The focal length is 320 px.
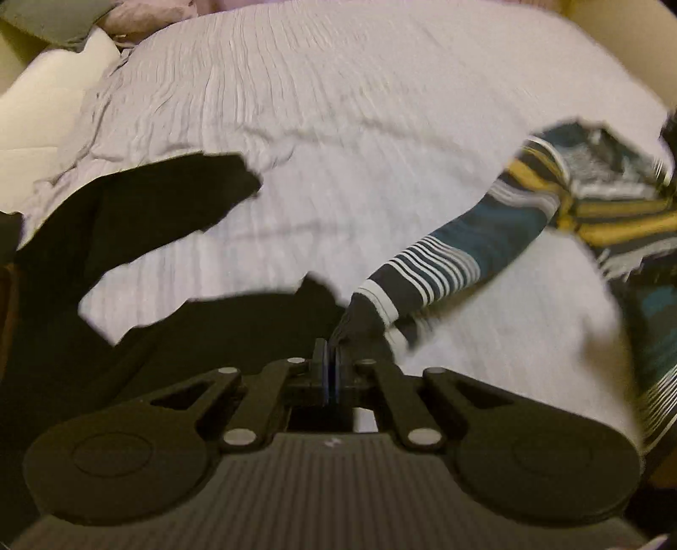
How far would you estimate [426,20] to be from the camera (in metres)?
0.629

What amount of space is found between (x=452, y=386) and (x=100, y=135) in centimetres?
74.1

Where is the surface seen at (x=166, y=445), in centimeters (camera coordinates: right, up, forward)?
(-3.6, -3.6, 5.4)

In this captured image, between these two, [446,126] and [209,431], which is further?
[446,126]

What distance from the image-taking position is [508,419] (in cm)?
6.2

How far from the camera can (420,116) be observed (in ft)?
1.403

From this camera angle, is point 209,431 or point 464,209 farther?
point 464,209

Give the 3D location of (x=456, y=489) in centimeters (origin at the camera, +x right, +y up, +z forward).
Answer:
(2.2, -3.8, 4.5)

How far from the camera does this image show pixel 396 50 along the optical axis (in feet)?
1.740

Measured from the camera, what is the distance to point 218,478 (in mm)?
48

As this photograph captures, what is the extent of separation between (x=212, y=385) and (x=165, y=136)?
20.54 inches

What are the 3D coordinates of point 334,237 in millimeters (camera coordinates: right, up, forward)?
(-2, 45, 342)

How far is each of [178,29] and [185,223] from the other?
96.1 cm

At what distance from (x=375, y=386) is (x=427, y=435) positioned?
33mm

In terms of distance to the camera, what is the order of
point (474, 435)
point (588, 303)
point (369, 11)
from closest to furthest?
point (474, 435), point (588, 303), point (369, 11)

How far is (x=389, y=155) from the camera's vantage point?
0.391 m

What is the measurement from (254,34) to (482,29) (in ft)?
2.099

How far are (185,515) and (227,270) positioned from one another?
0.948 feet

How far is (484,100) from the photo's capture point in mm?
454

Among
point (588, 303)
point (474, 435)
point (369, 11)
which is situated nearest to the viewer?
point (474, 435)

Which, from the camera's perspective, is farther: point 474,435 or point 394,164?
point 394,164

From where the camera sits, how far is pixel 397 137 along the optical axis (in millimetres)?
406

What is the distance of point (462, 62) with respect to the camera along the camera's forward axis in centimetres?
51.5
